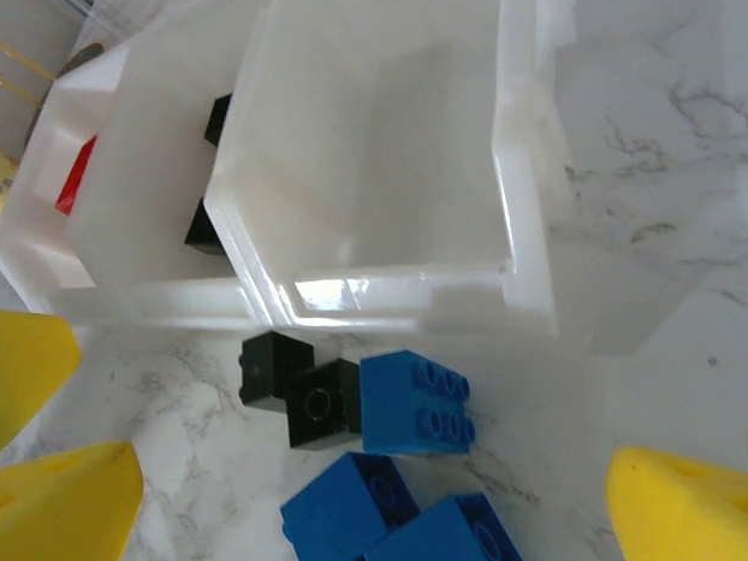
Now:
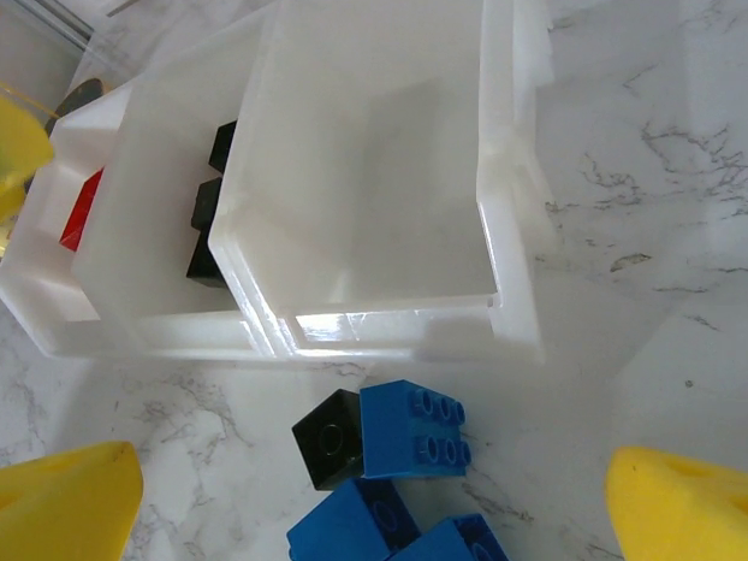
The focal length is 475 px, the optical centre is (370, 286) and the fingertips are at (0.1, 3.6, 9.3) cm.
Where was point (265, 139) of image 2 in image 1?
[266, 95]
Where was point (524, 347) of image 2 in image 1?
[537, 317]
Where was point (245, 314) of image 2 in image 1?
[242, 281]
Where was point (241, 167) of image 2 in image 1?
[240, 124]
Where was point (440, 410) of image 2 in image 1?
[444, 382]
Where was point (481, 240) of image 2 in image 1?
[495, 201]
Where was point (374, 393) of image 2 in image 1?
[375, 363]
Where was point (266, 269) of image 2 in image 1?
[265, 233]
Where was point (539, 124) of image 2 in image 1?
[558, 87]
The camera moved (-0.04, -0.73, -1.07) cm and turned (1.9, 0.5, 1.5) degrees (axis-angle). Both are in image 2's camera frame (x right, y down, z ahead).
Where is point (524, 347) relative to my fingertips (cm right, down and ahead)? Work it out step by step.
Match in image 1: (537, 317)
Lens distortion: small
Without the rotation = (537, 317) rotated by (-1.9, -0.5, -1.5) degrees = (534, 328)
Shift in y = 328 − 347 = -19 px
Pixels from centre = 328 − 286 = 42 px
Depth = (focal length × move down − pixels from centre × move ahead) ÷ shift = (475 × (-0.73) − 42 × (-1.07)) ÷ (-19) = (-346.75 − (-44.94)) ÷ (-19) = -301.81 ÷ (-19) = 15.9 cm
Right of the camera = (x − centre x) × depth ÷ focal length = (524 − 370) × 15.9 ÷ 475 = 5.2 cm
Down from the camera = (y − centre y) × depth ÷ focal length = (347 − 286) × 15.9 ÷ 475 = 2.0 cm
Offset = (right, down, depth) − fingertips = (5.2, 2.0, 15.9) − (0.1, 3.6, 9.3) = (5.1, -1.6, 6.6) cm
Between the fingers? no
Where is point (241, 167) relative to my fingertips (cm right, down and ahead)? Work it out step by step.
Match in image 1: (240, 124)
Lens distortion: small
Without the rotation = (240, 124) rotated by (-1.9, -0.5, -1.5) degrees = (233, 144)
Shift in y = 144 − 167 = -23 px
Pixels from centre = 144 − 286 = -142 px
Depth = (focal length × move down − pixels from centre × move ahead) ÷ shift = (475 × (-0.73) − (-142) × (-1.07)) ÷ (-23) = (-346.75 − 151.94) ÷ (-23) = -498.69 ÷ (-23) = 21.7 cm
Right of the camera = (x − centre x) × depth ÷ focal length = (241 − 370) × 21.7 ÷ 475 = -5.9 cm
Down from the camera = (y − centre y) × depth ÷ focal length = (167 − 286) × 21.7 ÷ 475 = -5.4 cm
Offset = (right, down, depth) − fingertips = (-5.9, -5.4, 21.7) − (0.1, 3.6, 9.3) = (-6.0, -9.0, 12.4) cm
Between the fingers? no
